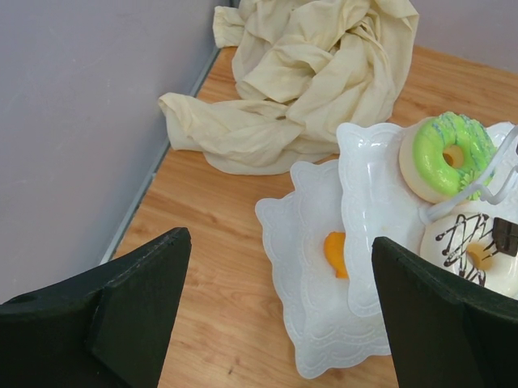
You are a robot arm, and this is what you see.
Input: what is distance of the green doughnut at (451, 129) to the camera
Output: 247 millimetres
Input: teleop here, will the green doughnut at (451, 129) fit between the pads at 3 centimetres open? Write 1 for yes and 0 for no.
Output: 0
